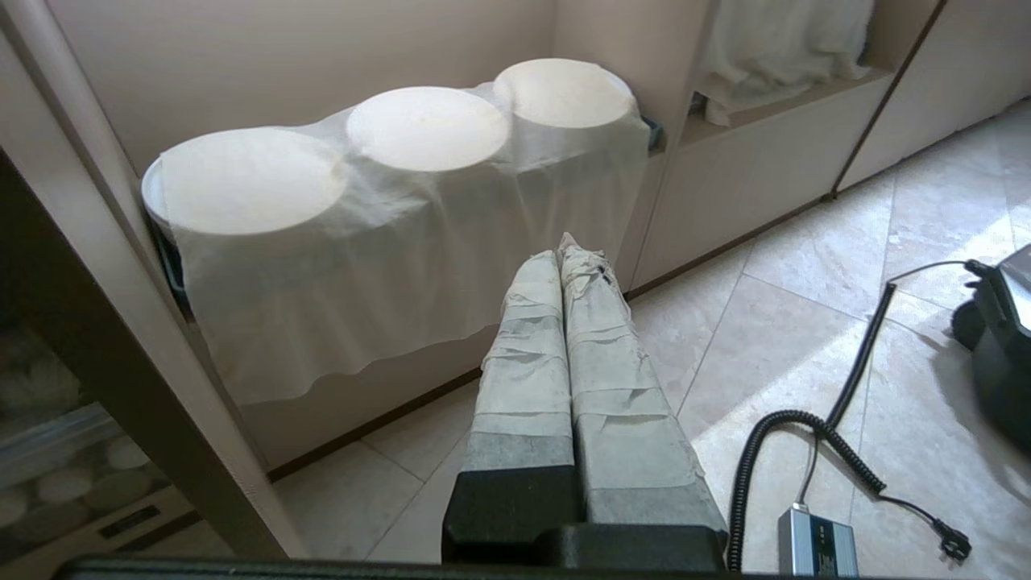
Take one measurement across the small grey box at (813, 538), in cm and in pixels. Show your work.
Physical size: about 11.5 cm
Edges: (777, 538), (853, 540)
Apparent size = sqrt((853 - 777)^2 + (540 - 538)^2) = 76 px
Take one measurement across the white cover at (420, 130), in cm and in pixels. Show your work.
Physical size: about 25.0 cm
Edges: (345, 130), (510, 130)
Apparent size = 510 - 345 = 165 px
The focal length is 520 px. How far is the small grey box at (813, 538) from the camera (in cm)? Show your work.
Distance from the camera = focal length * physical size / apparent size = 520 * 11.5 / 76 = 78.7 cm
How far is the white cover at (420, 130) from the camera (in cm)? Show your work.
Distance from the camera = focal length * physical size / apparent size = 520 * 25.0 / 165 = 78.8 cm
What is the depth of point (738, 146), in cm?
108.1
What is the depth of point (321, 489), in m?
0.90
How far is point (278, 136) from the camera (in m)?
0.75
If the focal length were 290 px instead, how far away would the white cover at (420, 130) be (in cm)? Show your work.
Distance from the camera = focal length * physical size / apparent size = 290 * 25.0 / 165 = 43.9 cm
